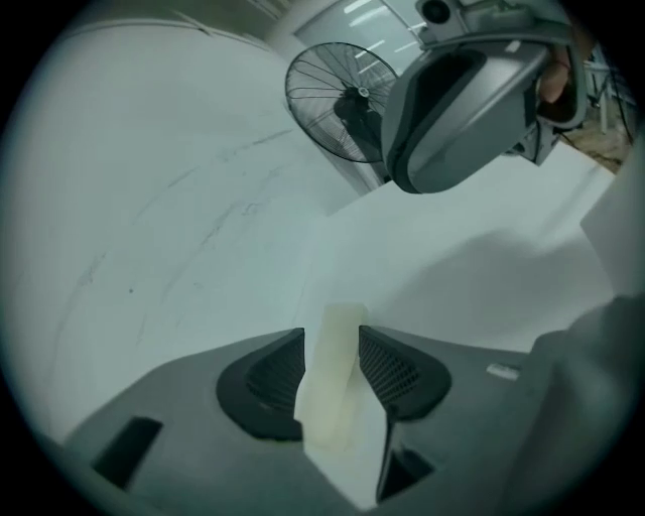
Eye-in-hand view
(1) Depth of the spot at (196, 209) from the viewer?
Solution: 0.198 meters
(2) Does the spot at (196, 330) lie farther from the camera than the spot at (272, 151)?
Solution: No
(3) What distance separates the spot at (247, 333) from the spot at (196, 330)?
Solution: 0.077 meters
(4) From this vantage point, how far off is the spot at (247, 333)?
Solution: 0.208 meters
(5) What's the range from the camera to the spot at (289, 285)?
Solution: 0.302 meters
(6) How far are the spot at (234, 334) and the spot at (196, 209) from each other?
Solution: 0.207 meters
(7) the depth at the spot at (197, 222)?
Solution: 0.195 meters
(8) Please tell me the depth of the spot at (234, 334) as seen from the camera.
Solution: 0.193 meters
